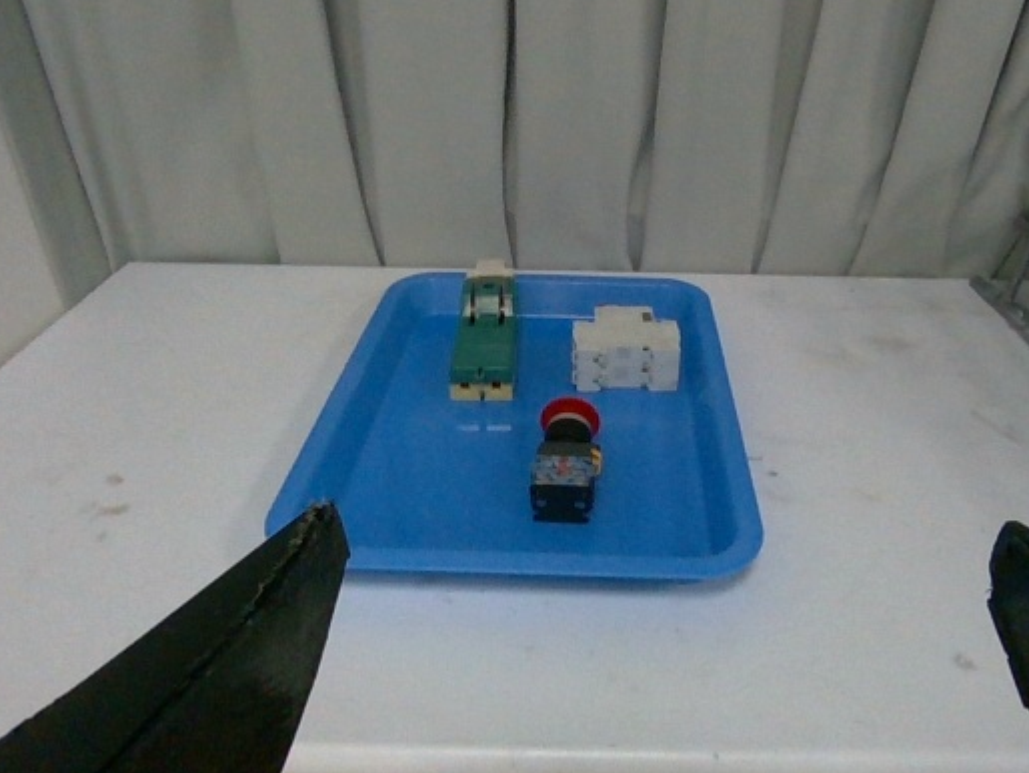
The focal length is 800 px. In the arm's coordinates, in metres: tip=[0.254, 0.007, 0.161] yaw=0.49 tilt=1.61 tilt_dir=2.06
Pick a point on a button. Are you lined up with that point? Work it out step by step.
Button: pixel (565, 461)
Going straight down, the gripper lands: below the image
Gap right in the image ≈ -0.014 m
Gap up in the image ≈ 0.307 m
Image right, in the arm's axes = (cos(yaw), sin(yaw)) = (cos(0.49), sin(0.49)) = (0.882, 0.471)
Image up, in the arm's axes = (-sin(yaw), cos(yaw)) = (-0.471, 0.882)
Move = gap right · image right + gap up · image up = -0.014 · (0.882, 0.471) + 0.307 · (-0.471, 0.882) = (-0.157, 0.264) m
Goal = tip + move = (0.254, 0.007) + (-0.157, 0.264) = (0.097, 0.271) m
Length of the move = √((-0.157)² + 0.264²) = 0.307 m
Lined up (within 0.02 m)? 0.307 ≥ 0.02, so no
